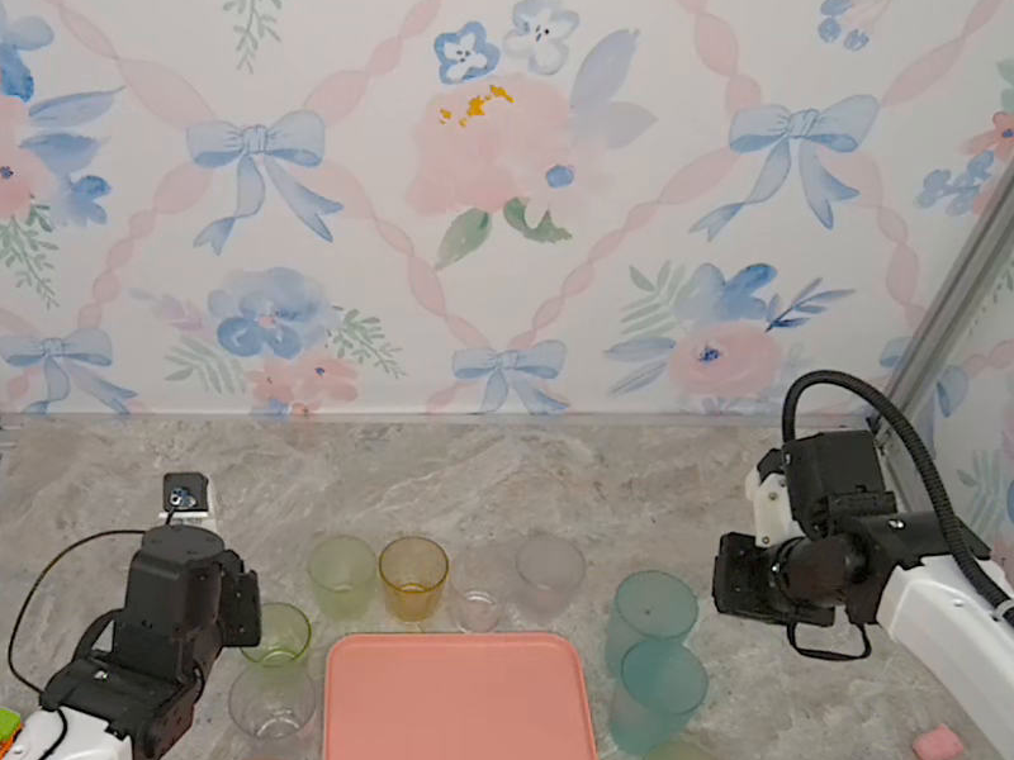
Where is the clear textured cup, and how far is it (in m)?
(551, 570), 1.000 m
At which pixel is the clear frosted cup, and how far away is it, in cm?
(481, 597), 106.1 cm
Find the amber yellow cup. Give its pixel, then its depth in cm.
(403, 560), 104.7 cm
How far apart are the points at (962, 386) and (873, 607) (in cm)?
68.1
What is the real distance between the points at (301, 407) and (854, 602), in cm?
79.5
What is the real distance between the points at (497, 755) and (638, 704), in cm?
15.7
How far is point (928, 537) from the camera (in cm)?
60.9
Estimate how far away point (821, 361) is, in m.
1.21
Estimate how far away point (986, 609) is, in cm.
55.6
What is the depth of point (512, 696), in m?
0.98
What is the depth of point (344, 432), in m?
1.24
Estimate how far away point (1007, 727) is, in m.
0.52
